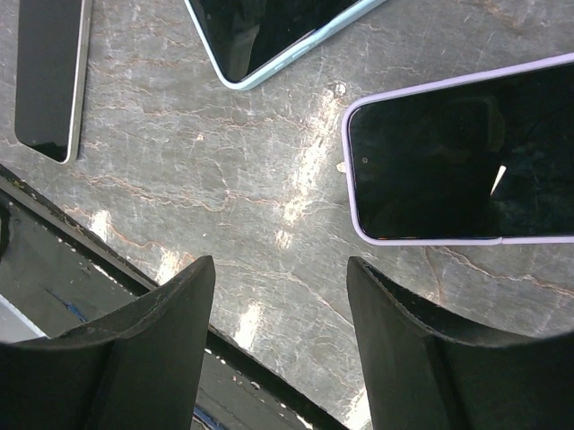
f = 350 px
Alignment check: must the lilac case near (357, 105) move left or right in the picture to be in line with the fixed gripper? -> left
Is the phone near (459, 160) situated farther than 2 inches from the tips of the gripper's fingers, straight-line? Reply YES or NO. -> YES
